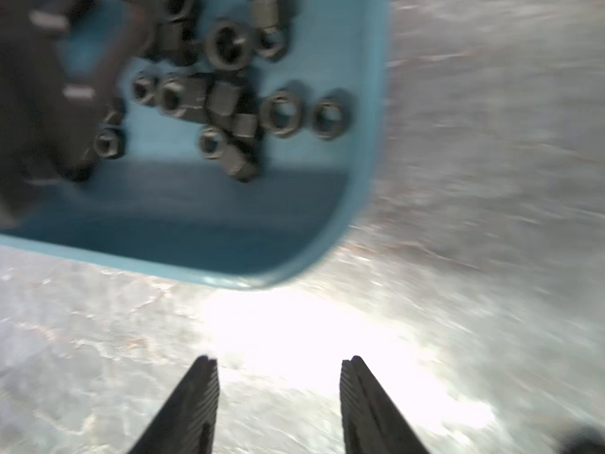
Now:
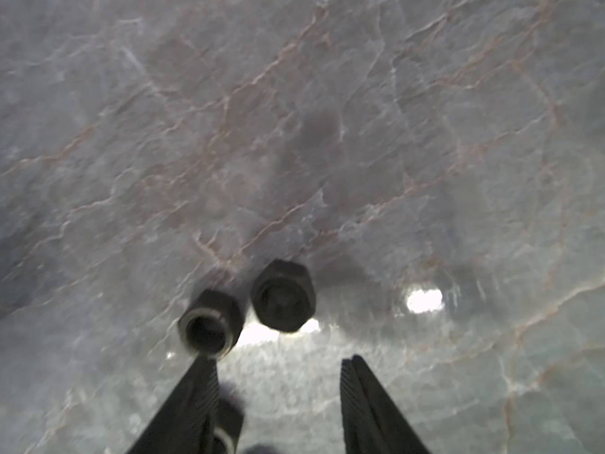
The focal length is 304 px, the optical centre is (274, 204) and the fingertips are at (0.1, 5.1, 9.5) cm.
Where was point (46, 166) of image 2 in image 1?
[567, 163]
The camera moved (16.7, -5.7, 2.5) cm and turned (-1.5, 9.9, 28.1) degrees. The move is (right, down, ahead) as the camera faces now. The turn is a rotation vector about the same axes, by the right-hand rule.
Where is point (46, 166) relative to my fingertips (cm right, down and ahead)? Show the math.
Match in image 1: (567, 163)
Lens distortion: small
With the camera's turn undone = (567, 163) rotated by (1.5, -9.9, -28.1) degrees = (436, 54)
Disparity in x = 436 - 46 = 390 px
Pixels from centre = 436 - 274 = 162 px
Depth = (focal length * move right - pixels from centre * move ahead) / disparity = (304 * 16.7 - 162 * 2.5) / 390 = (5076.8 - 405) / 390 = 4671.8 / 390 = 12.0 cm
Right of the camera = (x - centre x) * depth / focal length = (46 - 274) * 12.0 / 304 = -9.0 cm
Down from the camera = (y - centre y) * depth / focal length = (166 - 204) * 12.0 / 304 = -1.5 cm
Offset = (right, down, depth) - fingertips = (-9.0, -1.5, 12.0) - (0.1, 5.1, 9.5) = (-9.1, -6.6, 2.5) cm
Between the fingers? no
